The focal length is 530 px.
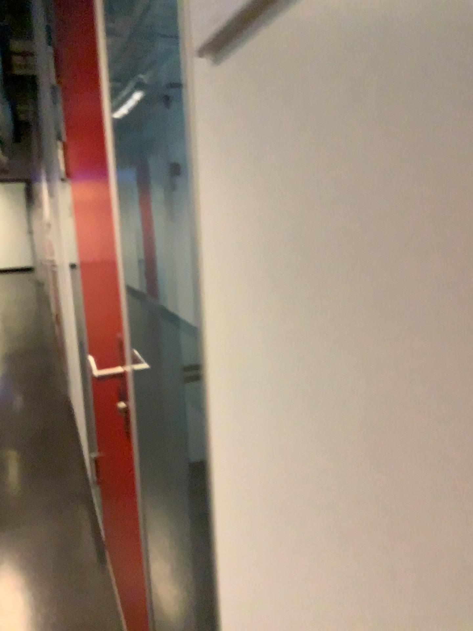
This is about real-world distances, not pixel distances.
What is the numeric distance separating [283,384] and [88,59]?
877 millimetres

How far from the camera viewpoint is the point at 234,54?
1.28 feet

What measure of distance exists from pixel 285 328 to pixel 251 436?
12 centimetres

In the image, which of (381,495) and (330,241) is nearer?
(381,495)

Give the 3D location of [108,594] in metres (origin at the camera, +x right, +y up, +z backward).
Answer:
(-0.46, -1.03, -1.92)

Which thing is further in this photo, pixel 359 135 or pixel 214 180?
pixel 214 180

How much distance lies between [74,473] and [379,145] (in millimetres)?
2959

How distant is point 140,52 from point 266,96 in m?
0.63

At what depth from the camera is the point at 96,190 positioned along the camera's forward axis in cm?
110

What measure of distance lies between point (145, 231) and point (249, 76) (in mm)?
600

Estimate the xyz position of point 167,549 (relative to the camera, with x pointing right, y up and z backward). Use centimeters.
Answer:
(-13, -48, -105)

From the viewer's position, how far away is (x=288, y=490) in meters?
0.38

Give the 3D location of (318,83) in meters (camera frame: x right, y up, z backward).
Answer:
(0.04, 0.12, -0.29)

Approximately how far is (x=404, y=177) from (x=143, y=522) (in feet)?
3.35

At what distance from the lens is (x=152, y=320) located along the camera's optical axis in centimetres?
96

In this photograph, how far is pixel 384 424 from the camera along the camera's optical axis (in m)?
0.26

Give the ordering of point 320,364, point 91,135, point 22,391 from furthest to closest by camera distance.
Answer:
point 22,391
point 91,135
point 320,364

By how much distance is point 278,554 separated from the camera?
1.31 ft

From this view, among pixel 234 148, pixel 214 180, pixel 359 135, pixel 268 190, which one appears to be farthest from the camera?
pixel 214 180

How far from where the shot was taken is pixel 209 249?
0.48 meters

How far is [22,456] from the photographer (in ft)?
10.2

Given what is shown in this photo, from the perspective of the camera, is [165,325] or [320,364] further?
[165,325]

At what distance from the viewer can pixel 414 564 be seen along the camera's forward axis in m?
0.25
